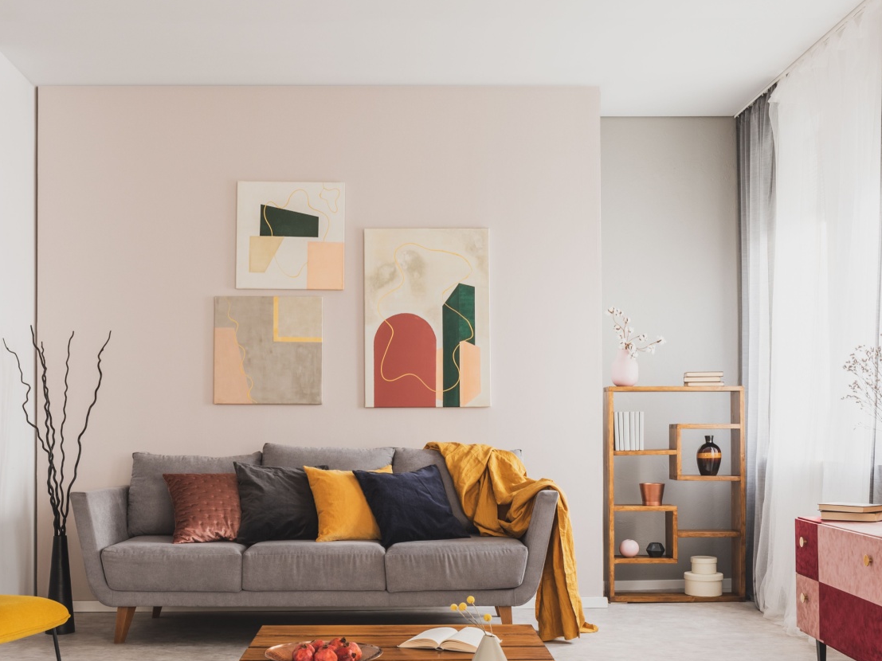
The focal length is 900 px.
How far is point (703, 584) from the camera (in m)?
5.36
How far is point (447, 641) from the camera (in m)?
3.02
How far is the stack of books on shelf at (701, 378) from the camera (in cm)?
532.0
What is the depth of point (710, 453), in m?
5.35
